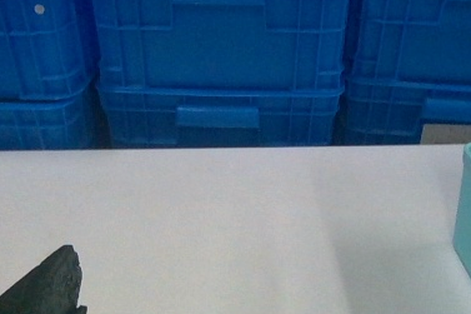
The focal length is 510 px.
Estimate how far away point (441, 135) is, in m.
0.699
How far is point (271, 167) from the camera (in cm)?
57.9
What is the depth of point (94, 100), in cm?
65.6
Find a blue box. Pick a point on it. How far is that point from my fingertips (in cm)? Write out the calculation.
Where the fingertips would meet: pixel (290, 253), depth ~ 10.0 cm
Blue box: pixel (250, 20), depth ~ 58.6 cm
Ahead = object depth - fingertip depth = 58.6 - 10.0 = 48.6 cm
Right of the fingertips ~ -0.4 cm
Down from the fingertips ~ -15.9 cm
Distance = sqrt(ahead**2 + right**2 + down**2) = sqrt(48.6**2 + (-0.4)**2 + (-15.9)**2) = 51.1 cm
